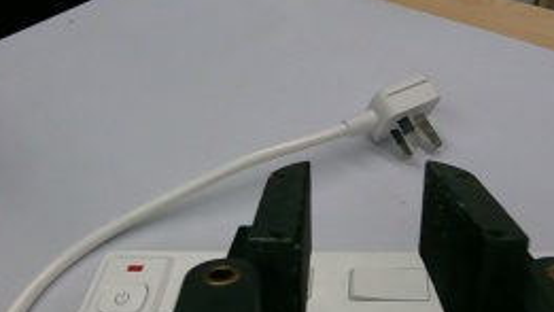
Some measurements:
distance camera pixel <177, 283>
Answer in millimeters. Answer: Estimated at 187mm.
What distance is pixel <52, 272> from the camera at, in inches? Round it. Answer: Roughly 9in from the viewpoint.
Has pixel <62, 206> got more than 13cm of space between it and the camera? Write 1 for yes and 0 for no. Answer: 1
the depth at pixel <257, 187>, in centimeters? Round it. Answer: It's about 25cm away.
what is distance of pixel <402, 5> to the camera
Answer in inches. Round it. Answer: That's 15in.
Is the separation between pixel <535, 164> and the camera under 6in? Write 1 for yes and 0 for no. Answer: 0
